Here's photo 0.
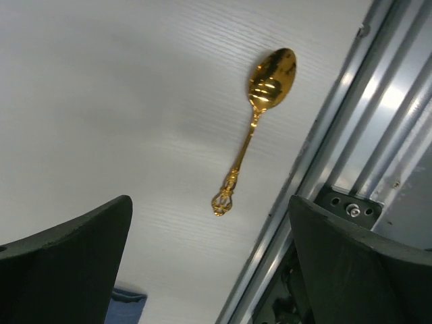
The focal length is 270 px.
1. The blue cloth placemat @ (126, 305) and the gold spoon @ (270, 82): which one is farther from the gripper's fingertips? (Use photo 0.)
The blue cloth placemat
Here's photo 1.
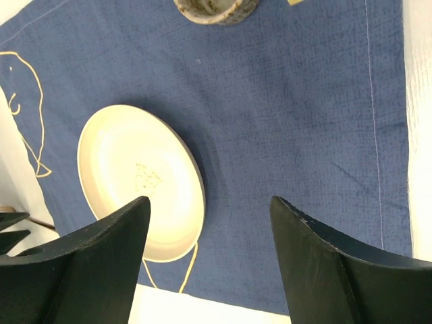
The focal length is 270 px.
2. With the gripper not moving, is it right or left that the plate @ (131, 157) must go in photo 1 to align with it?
Right
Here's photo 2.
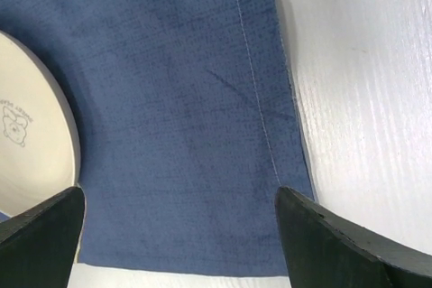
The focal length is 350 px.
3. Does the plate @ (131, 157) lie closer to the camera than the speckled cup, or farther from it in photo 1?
Farther
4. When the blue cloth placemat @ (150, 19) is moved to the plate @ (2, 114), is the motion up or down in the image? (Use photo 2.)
Down
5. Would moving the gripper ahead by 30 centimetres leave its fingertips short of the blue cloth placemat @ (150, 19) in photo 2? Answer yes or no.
No
